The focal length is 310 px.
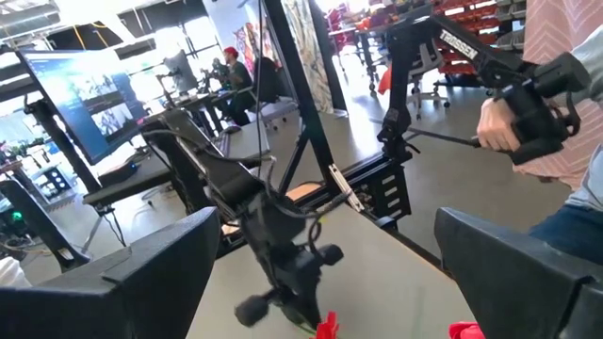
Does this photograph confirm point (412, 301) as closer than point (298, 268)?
No

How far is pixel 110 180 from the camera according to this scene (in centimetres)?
129.5

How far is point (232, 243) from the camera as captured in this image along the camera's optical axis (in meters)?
0.838

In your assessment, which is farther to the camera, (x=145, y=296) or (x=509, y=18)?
(x=509, y=18)

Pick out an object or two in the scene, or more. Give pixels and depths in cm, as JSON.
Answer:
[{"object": "handle", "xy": [528, 122], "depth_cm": 43.9}]

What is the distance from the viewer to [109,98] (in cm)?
141.3

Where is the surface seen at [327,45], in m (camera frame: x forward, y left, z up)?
(4.201, -0.322, 1.754)

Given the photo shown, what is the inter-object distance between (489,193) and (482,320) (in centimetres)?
218.4

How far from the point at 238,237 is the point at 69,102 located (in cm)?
88.4

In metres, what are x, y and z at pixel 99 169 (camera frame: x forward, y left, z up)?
(1.302, 0.880, 0.016)

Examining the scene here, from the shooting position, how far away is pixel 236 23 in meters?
4.596

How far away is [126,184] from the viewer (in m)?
1.253

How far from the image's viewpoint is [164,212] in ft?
11.217

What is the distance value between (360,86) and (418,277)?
440.5cm

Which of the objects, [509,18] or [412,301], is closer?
[412,301]

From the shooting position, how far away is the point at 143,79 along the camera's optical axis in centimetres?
400.8

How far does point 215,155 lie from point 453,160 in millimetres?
2385

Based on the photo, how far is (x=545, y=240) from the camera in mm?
668
